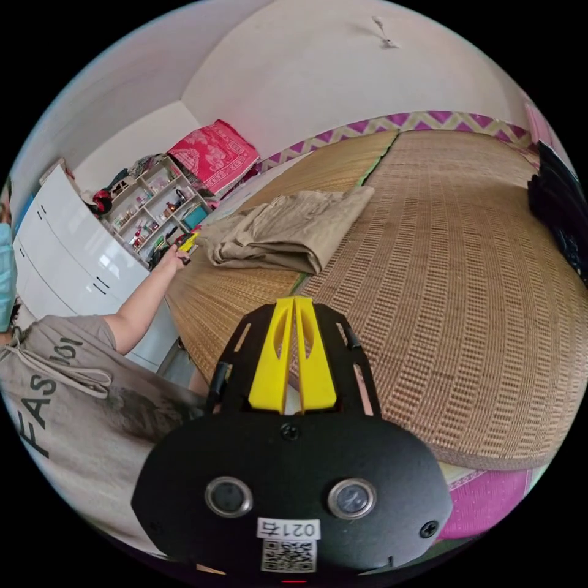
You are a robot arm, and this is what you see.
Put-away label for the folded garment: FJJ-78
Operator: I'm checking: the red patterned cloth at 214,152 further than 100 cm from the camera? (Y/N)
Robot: Y
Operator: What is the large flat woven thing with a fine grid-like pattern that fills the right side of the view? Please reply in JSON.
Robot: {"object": "woven mat"}
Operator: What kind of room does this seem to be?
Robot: A bedroom
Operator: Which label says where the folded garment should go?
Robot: The folded garment should go to FJJ-78.
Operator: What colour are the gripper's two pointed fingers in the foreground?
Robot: The gripper's fingers are yellow.
